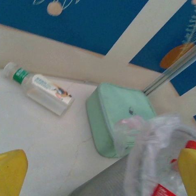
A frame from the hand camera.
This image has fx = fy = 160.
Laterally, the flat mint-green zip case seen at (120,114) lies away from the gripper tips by 2.4in right.
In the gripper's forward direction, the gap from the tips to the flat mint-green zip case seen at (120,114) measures 14.2in.
